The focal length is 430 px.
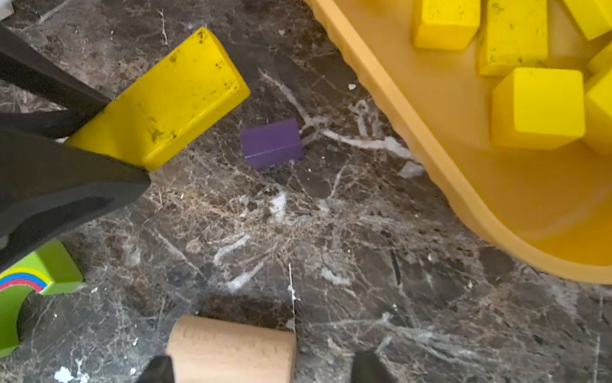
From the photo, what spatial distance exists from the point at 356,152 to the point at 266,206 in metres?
0.058

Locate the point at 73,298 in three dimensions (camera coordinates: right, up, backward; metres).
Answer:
(-0.135, -0.057, -0.243)

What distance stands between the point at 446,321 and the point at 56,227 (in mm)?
185

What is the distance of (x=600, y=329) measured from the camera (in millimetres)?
228

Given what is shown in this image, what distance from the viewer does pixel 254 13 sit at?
260mm

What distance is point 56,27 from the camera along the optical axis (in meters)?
0.267

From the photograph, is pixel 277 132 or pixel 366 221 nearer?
pixel 277 132

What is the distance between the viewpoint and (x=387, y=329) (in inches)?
9.16

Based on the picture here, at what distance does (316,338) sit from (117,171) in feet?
0.449

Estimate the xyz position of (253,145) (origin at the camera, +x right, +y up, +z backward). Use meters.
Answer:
(-0.028, 0.023, -0.218)

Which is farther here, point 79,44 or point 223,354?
point 79,44

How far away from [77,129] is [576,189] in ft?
0.783

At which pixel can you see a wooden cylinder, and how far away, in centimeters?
(233,359), 20.6 centimeters

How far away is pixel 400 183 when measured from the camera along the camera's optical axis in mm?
241

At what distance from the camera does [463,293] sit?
0.233 metres

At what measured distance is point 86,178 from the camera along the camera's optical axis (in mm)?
122

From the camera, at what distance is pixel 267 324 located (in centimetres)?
23.6

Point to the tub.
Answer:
[380, 65]

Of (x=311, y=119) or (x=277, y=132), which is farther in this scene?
(x=311, y=119)
